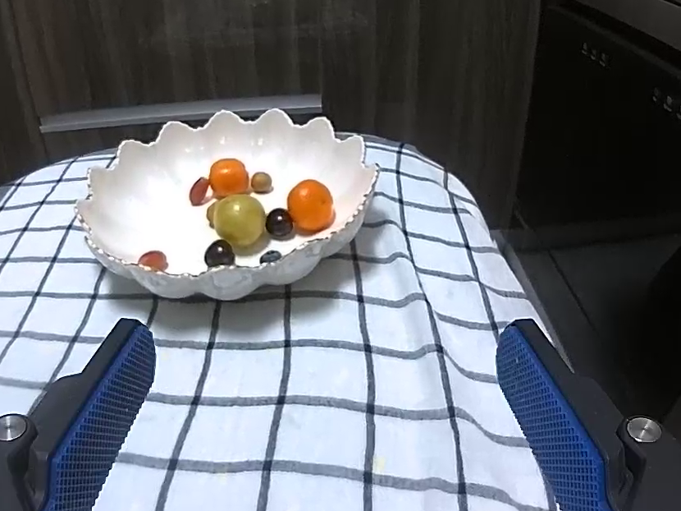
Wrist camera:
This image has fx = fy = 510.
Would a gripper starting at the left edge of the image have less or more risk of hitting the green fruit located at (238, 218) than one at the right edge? More.
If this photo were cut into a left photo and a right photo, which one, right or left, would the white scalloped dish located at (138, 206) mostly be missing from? Right.
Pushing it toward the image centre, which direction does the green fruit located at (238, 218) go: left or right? Right.
